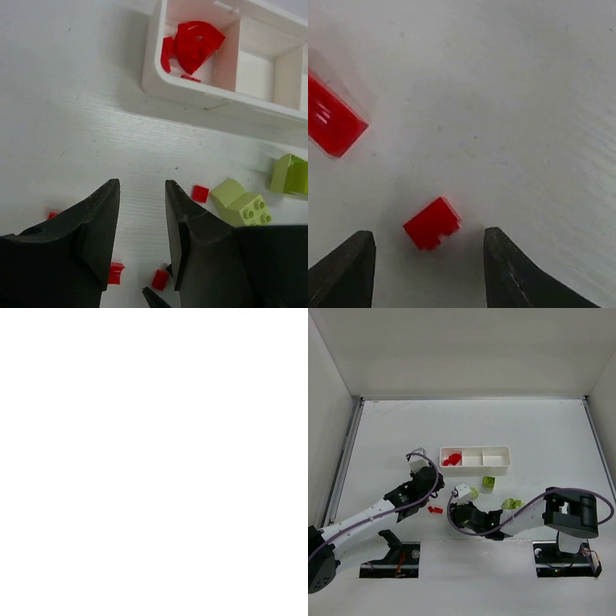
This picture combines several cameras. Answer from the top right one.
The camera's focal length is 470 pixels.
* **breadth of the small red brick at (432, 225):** 1.1 centimeters
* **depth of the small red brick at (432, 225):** 15.3 centimeters
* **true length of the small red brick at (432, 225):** 1.8 centimeters
